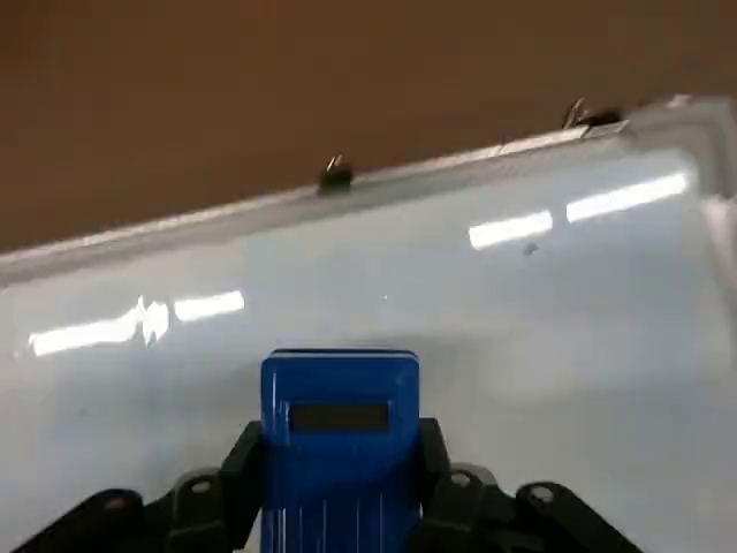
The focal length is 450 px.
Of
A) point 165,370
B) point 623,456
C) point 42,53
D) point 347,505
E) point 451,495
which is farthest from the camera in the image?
point 42,53

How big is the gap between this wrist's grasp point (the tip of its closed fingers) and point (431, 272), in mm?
84

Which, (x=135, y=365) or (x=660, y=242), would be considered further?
(x=135, y=365)

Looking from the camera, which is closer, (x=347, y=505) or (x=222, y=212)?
(x=347, y=505)

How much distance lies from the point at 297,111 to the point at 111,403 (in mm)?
171

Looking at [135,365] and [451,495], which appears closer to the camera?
[451,495]

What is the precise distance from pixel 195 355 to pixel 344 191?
4.17 inches

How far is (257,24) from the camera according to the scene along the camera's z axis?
22.6cm

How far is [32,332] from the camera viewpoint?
0.727ft

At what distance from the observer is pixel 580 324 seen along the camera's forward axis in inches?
7.81

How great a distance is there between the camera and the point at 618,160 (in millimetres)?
199

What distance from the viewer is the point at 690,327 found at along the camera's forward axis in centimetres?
19.4

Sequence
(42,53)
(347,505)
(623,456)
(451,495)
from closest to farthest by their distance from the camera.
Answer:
(451,495)
(347,505)
(623,456)
(42,53)

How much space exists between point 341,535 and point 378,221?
128 millimetres

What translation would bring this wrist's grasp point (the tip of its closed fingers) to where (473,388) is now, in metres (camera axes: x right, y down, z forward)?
(0.056, -0.005, 0.046)

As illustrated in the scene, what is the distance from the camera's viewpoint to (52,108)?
234mm

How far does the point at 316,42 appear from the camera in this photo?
223mm

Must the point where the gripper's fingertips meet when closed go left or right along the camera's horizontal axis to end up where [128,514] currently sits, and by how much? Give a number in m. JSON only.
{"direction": "left", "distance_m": 0.045}

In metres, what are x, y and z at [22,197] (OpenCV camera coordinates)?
(-0.183, -0.043, 0.232)

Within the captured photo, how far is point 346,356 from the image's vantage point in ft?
0.454

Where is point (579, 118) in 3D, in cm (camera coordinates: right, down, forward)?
(9.9, -7.6, 20.9)

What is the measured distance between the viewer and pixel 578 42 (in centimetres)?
21.1

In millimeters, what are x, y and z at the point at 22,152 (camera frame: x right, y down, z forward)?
(-184, -67, 234)

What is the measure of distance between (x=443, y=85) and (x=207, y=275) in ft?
0.482

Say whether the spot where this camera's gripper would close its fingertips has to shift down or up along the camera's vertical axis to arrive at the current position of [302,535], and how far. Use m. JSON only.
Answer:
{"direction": "down", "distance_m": 0.022}

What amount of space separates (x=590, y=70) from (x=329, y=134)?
0.128 meters
